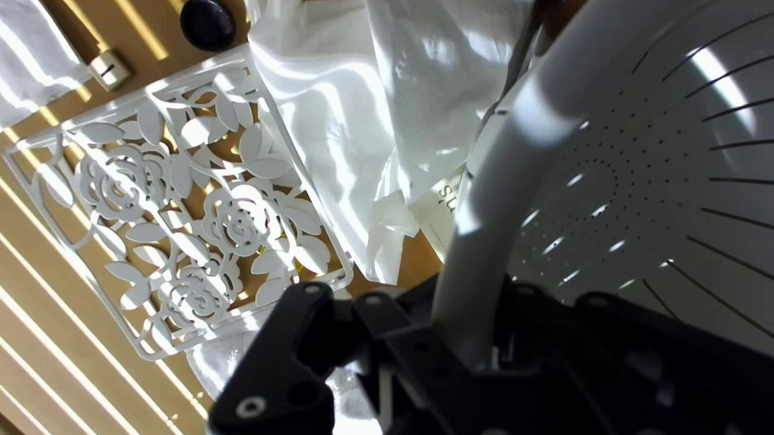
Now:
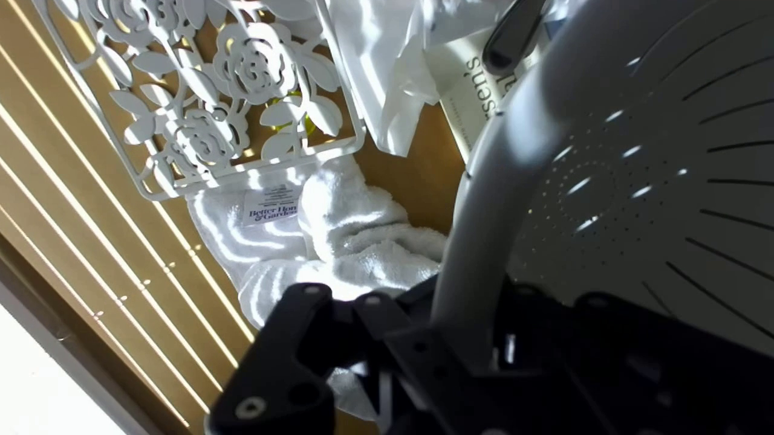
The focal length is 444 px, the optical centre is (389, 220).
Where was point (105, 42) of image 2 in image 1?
[99, 221]
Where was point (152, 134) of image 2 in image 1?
[148, 295]
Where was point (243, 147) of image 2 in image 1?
[237, 291]
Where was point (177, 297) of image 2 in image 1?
out of view
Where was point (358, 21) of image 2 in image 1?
[333, 172]
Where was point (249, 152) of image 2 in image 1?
[243, 295]
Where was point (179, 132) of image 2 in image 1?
[174, 291]
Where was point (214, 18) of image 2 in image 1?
[200, 183]
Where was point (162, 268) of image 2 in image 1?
[165, 422]
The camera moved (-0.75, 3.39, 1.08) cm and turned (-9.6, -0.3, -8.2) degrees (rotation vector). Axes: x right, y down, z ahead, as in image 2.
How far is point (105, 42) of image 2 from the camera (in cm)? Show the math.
In image 1: (99, 221)
Lens distortion: small
Without the rotation = (99, 221) rotated by (9.6, 0.3, 8.2) degrees = (104, 104)
Disparity in y = 104 - 42 = 62 px
Pixels from centre = 104 - 220 = -116 px
Depth = (focal length * move down - pixels from centre * move ahead) / disparity = (444 * 3.39 - (-116) * 1.08) / 62 = (1505.16 - (-125.28)) / 62 = 1630.44 / 62 = 26.3 cm
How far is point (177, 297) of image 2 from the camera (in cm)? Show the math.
In image 1: out of view, so can't triangulate
Depth by eye: about 37.0 cm
